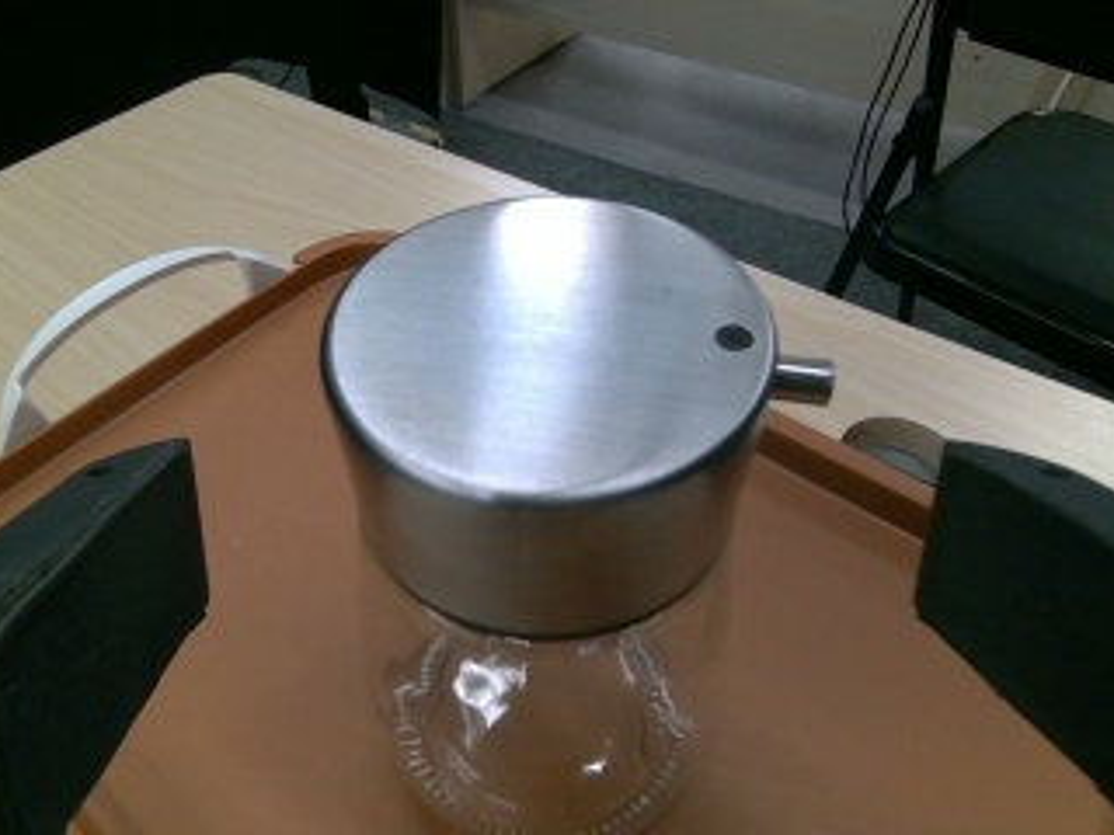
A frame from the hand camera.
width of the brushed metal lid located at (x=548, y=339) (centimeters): 4.2
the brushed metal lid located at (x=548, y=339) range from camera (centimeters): 8.3
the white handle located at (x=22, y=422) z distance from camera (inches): 7.9
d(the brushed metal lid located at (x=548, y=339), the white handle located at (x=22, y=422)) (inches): 7.0
